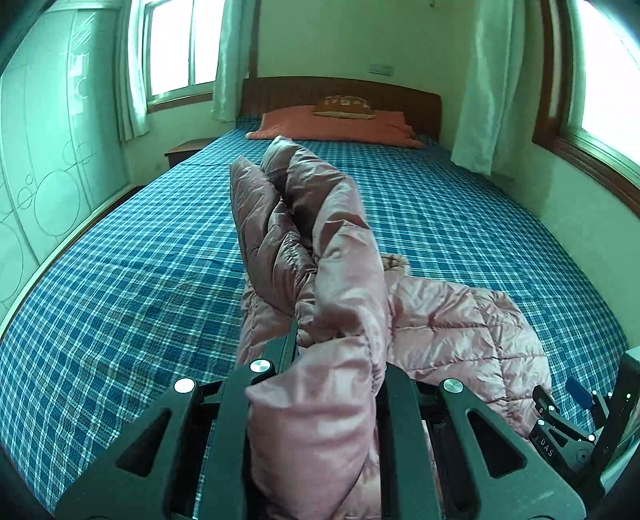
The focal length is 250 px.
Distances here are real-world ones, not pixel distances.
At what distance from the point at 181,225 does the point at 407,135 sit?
131.7 centimetres

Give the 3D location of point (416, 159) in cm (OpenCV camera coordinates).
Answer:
(46.7, -48.0, 105.1)

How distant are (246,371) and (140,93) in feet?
8.099

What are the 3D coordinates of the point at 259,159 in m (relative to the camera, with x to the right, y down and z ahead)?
(-0.239, -0.398, 0.911)

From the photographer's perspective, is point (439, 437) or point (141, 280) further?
point (141, 280)

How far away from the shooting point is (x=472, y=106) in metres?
0.643

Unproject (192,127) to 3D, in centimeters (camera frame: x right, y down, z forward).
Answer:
(-105.9, -109.7, 164.7)

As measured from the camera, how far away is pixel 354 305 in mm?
88

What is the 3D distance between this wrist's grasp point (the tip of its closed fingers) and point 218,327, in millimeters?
222

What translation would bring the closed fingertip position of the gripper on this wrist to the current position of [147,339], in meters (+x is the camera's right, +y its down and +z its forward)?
(-0.234, 0.075, 0.134)

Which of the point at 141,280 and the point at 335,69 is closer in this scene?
the point at 141,280

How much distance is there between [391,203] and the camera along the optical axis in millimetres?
598

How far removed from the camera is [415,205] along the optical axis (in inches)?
23.72

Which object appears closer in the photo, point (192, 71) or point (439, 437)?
point (439, 437)

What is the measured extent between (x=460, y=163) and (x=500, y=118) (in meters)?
0.262

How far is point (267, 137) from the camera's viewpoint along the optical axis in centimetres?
124.0

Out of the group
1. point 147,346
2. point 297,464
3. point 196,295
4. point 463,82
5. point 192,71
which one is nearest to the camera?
point 297,464

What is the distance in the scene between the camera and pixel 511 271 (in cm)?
41.5

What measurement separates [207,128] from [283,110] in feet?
2.344

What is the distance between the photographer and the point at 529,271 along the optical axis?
415 millimetres

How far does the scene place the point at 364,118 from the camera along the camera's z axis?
124.2 cm

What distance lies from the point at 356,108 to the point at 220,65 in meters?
1.013

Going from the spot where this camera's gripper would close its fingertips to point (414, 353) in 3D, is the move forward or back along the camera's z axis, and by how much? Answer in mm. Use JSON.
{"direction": "forward", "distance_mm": 94}

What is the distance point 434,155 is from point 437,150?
191 millimetres

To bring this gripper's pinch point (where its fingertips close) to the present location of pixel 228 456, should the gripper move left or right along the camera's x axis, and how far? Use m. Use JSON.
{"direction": "left", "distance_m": 0.021}

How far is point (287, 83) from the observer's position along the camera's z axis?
56.09 inches

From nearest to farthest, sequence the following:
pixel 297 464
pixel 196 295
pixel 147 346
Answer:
pixel 297 464 → pixel 147 346 → pixel 196 295
